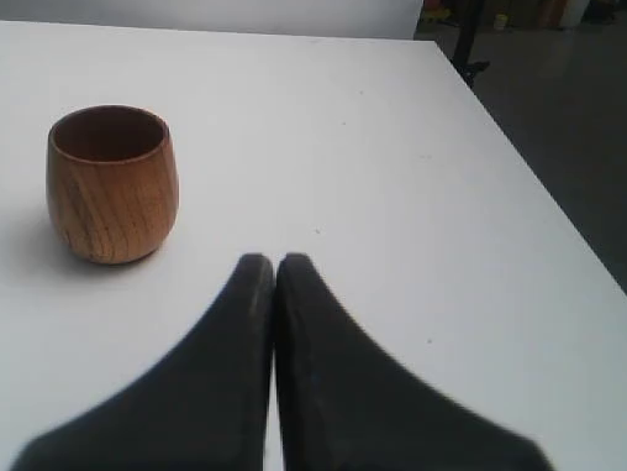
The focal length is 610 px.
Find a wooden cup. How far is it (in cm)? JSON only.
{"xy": [111, 166], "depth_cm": 32.1}
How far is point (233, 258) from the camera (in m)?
0.384
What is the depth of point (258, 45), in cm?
67.2
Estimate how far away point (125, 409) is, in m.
0.064
